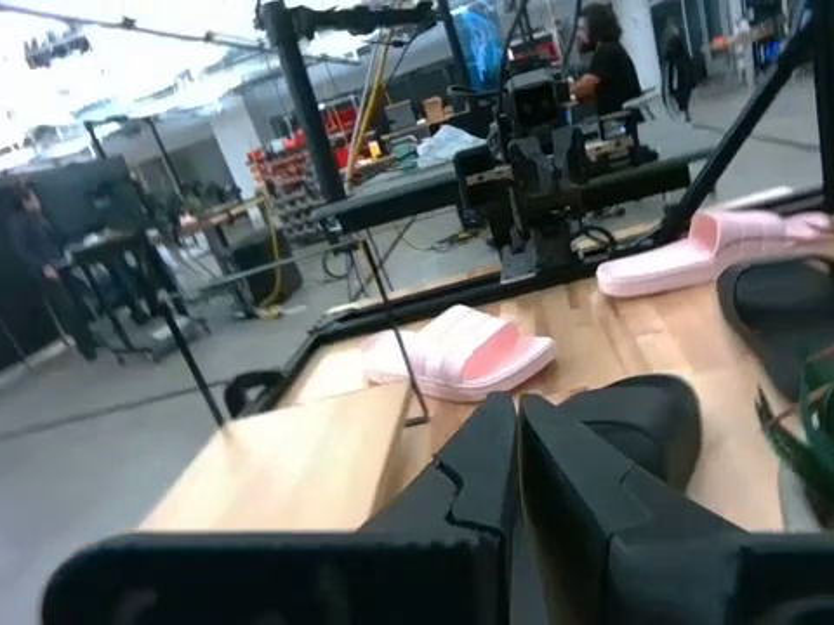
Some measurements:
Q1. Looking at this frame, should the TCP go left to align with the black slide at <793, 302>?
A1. No

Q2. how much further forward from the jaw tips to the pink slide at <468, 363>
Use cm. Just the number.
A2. 35.4

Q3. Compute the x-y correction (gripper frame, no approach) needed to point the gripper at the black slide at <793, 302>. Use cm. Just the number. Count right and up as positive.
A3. 24.0, -7.9

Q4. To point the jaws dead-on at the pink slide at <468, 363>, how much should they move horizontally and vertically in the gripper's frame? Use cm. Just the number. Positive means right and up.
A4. -0.8, -15.0

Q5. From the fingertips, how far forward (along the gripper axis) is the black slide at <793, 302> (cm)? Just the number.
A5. 30.9

